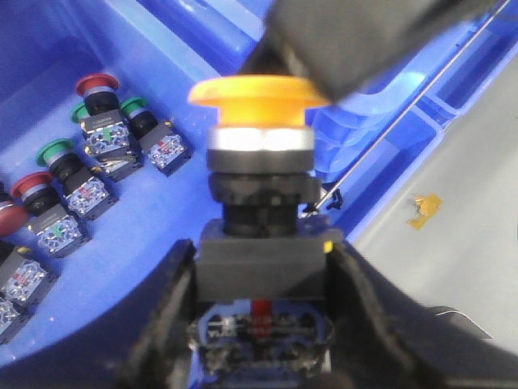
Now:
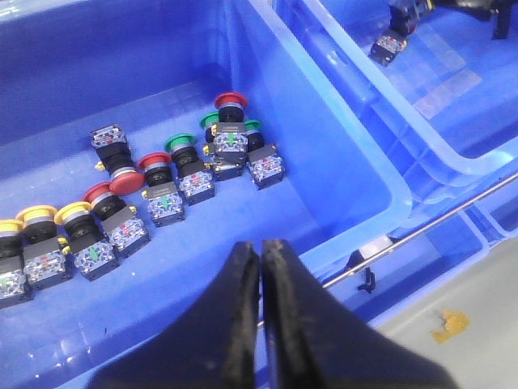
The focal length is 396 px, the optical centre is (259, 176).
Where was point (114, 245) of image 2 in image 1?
[13, 301]
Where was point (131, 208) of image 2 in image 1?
[21, 250]
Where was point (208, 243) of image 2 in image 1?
[127, 256]
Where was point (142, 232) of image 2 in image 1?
[42, 275]
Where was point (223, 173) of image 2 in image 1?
[119, 172]
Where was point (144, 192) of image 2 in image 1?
[29, 227]
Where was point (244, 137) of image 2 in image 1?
[123, 127]
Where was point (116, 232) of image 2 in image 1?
[11, 285]
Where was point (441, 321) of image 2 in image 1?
[415, 208]
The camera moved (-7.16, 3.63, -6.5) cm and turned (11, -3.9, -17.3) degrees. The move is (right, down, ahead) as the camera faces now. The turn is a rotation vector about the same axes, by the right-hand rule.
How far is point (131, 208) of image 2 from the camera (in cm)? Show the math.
Match in image 1: (21, 250)
Lens distortion: small
With the camera's turn undone = (21, 250) rotated by (-11, 3.9, 17.3) degrees = (26, 255)
Shift in x = 26 - 131 = -105 px
Pixels from centre = 26 - 259 = -233 px
Depth = (focal length × move right - pixels from centre × move ahead) / shift = (396 × (-7.16) - (-233) × (-6.5)) / (-105) = (-2835.36 - 1514.5) / (-105) = -4349.86 / (-105) = 41.4 cm
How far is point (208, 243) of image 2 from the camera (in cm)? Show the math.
Match in image 1: (127, 256)
Lens distortion: small
With the camera's turn undone = (127, 256) rotated by (-11, 3.9, 17.3) degrees = (121, 294)
Shift in x = 121 - 208 = -87 px
Pixels from centre = 121 - 259 = -138 px
Depth = (focal length × move right - pixels from centre × move ahead) / shift = (396 × (-7.16) - (-138) × (-6.5)) / (-87) = (-2835.36 - 897) / (-87) = -3732.36 / (-87) = 42.9 cm
